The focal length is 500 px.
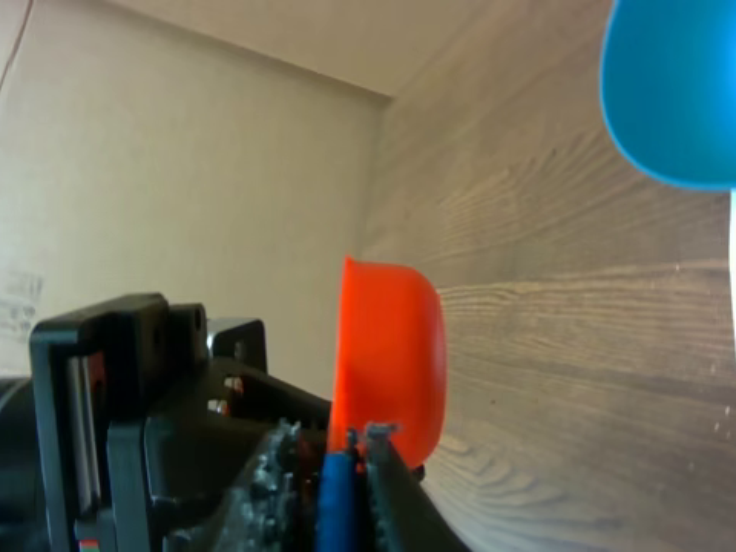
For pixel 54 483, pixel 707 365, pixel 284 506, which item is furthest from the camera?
pixel 707 365

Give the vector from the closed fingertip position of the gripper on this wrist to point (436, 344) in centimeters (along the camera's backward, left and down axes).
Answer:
(-4.1, -2.4, -1.6)

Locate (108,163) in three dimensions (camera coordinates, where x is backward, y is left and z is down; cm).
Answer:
(-80.1, 43.4, -18.8)

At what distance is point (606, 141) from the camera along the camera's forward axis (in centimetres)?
40.0

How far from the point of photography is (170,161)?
33.01 inches

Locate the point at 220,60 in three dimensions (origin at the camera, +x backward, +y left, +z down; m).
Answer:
(-0.860, 0.262, -0.381)

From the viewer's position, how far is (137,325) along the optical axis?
13.6 centimetres

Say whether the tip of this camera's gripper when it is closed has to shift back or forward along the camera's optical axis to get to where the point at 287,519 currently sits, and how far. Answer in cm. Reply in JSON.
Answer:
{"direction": "back", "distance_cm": 3.1}

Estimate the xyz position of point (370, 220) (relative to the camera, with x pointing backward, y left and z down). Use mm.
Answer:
(-943, -2, -106)

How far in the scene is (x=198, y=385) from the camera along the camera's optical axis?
0.152 meters

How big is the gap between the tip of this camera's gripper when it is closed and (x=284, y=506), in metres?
0.031

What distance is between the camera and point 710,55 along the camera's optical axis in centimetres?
26.1

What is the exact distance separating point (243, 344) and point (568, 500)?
0.916ft

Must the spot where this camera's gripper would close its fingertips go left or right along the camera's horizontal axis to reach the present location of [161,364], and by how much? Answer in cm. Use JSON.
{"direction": "left", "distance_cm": 5.7}

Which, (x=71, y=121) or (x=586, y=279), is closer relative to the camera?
(x=586, y=279)

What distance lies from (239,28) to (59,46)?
302mm

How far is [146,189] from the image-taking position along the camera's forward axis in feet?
2.704

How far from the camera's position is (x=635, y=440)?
1.069 ft

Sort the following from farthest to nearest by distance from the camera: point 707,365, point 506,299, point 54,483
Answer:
1. point 506,299
2. point 707,365
3. point 54,483

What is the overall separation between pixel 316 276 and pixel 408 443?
0.824m

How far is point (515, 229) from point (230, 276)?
55.3 centimetres

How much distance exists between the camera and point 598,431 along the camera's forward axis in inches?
13.94

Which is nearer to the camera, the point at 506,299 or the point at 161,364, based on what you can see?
the point at 161,364

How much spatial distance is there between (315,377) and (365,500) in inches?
34.65

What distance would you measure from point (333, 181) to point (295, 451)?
89.4 cm

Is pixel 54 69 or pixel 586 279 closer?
pixel 586 279

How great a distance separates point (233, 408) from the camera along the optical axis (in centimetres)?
15.3
